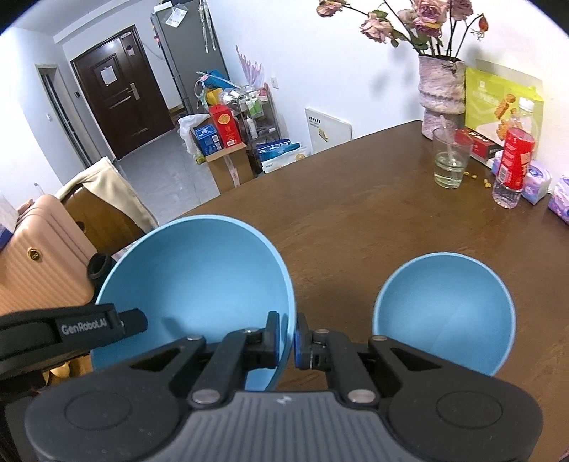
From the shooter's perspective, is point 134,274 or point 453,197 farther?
point 453,197

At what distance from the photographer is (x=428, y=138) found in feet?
2.009

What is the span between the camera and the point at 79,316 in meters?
0.085

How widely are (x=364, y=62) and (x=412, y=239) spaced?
816 millimetres

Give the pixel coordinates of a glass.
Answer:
(450, 159)

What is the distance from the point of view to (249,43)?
1.513m

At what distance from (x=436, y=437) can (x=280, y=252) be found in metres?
0.408

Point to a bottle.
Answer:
(514, 159)

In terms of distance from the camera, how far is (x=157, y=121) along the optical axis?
3.755 metres

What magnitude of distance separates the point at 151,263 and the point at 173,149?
12.226 feet

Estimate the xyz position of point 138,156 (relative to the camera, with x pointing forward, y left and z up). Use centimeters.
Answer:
(357.9, 238.3, 161.0)

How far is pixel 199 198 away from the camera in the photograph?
2137 millimetres

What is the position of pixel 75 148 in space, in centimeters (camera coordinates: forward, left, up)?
(243.4, 276.1, 141.7)

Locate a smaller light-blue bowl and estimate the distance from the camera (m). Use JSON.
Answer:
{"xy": [444, 312], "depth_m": 0.273}

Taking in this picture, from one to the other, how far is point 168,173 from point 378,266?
2943 millimetres

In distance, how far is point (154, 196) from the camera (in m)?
2.421

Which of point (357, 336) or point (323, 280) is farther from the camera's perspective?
point (323, 280)

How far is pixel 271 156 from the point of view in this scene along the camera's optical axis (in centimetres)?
173.0

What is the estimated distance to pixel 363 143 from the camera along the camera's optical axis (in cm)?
64.1
